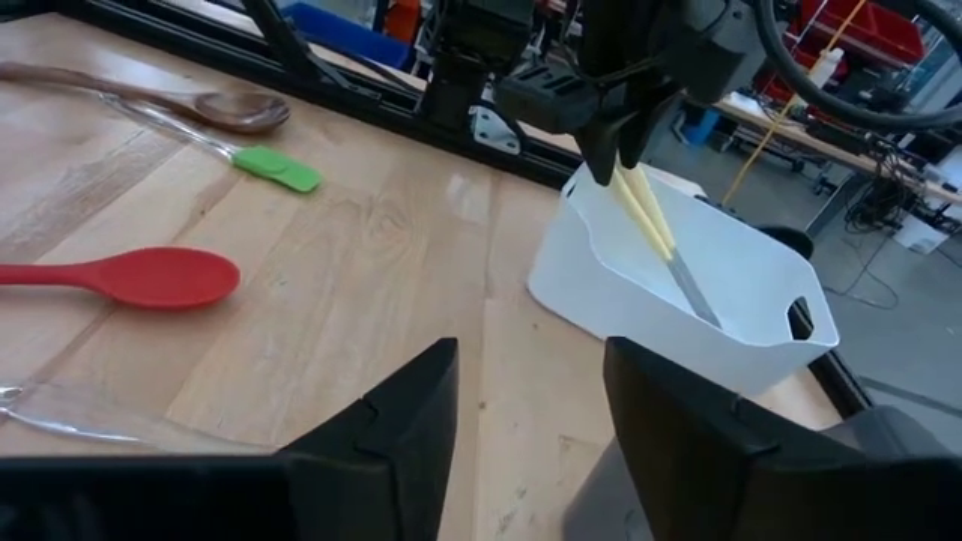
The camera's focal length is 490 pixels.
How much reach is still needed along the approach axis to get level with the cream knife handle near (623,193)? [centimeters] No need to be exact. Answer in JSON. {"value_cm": 27}
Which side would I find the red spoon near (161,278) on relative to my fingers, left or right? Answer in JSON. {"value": "left"}
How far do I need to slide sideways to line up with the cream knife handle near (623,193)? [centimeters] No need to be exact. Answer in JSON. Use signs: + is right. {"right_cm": 9}
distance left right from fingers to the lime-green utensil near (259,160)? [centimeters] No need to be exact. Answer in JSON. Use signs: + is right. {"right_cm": -18}
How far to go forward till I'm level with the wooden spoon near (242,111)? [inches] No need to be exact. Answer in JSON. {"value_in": 13}
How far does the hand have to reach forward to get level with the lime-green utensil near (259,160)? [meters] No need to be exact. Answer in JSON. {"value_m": 0.27}
